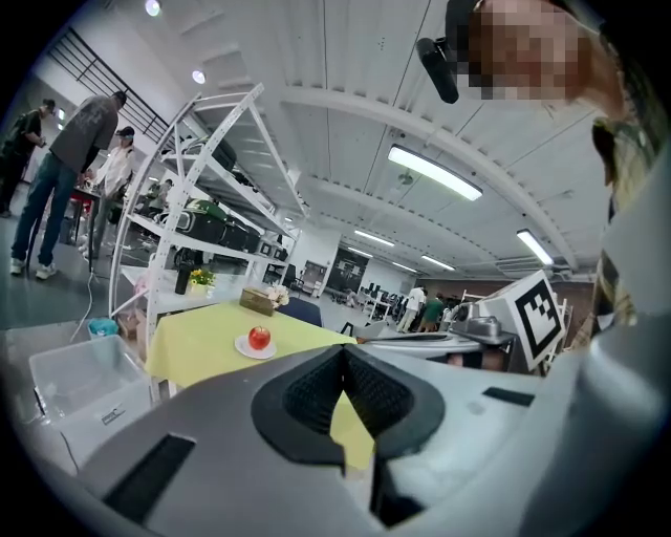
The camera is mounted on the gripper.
Q: Compute the depth of the surface at (459,200) in camera coordinates. (Unit: centimeters) Answer in JSON.
A: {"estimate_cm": 205}
Q: Who's closer to the camera, the surface at (352,233) or the surface at (338,199)? Answer in JSON.
A: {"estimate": "surface at (338,199)"}
Q: Quick one: the surface at (421,272) or the surface at (298,171), which is farther out from the camera? Answer in JSON.
A: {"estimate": "surface at (421,272)"}
Q: For this photo, is the surface at (228,266) or the surface at (196,240) closer to the camera? Answer in JSON.
A: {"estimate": "surface at (196,240)"}
